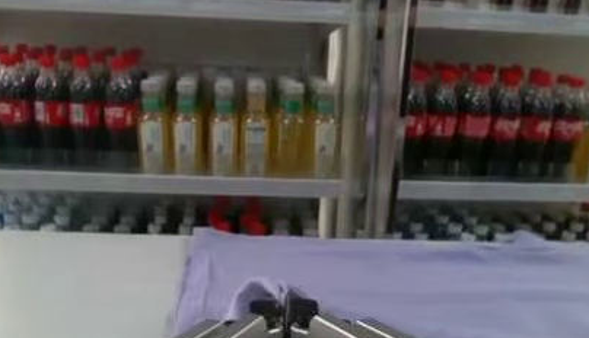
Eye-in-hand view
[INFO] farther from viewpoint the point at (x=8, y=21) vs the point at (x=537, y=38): The point at (x=537, y=38)
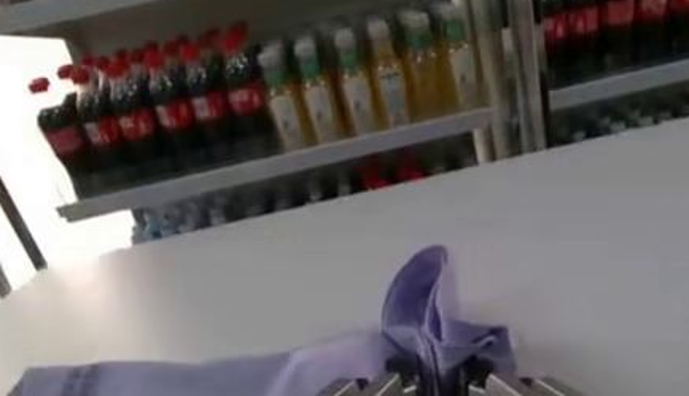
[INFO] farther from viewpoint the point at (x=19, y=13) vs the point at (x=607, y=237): The point at (x=19, y=13)
